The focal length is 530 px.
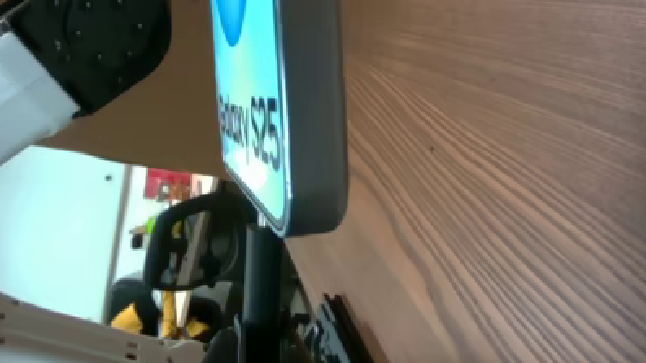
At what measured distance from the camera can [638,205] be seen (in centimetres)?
28.1

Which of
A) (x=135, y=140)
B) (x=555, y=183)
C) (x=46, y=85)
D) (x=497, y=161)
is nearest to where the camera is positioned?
(x=46, y=85)

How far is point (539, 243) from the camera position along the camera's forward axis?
0.337m

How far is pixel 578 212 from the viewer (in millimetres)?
314

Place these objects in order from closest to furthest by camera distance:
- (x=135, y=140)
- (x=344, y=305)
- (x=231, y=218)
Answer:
(x=344, y=305), (x=135, y=140), (x=231, y=218)

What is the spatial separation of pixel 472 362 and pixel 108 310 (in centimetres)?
245.1

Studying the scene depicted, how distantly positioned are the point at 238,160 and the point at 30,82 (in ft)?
0.610

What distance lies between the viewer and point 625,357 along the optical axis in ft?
0.909

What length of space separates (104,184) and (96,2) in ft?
7.387

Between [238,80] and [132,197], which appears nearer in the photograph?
[238,80]

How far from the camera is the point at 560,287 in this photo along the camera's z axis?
12.51 inches

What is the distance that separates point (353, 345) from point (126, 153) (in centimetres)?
50.4

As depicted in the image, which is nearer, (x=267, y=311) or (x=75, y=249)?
(x=267, y=311)

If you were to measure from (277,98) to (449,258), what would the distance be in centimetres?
37.9

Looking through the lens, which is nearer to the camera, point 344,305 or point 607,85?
point 607,85

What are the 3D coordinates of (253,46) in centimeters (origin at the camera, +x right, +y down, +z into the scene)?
(-0.9, -1.8, 6.7)

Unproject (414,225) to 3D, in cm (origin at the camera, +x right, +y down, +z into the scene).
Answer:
(7.6, 3.7, 46.9)

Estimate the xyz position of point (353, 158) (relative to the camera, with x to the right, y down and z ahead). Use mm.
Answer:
(33, -26, 603)

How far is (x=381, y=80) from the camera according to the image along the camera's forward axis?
22.22 inches

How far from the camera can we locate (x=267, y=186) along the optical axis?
2.71 inches

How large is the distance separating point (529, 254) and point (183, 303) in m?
2.155

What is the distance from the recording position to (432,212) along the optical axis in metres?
0.445

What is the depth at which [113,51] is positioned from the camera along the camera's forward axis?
22.8cm
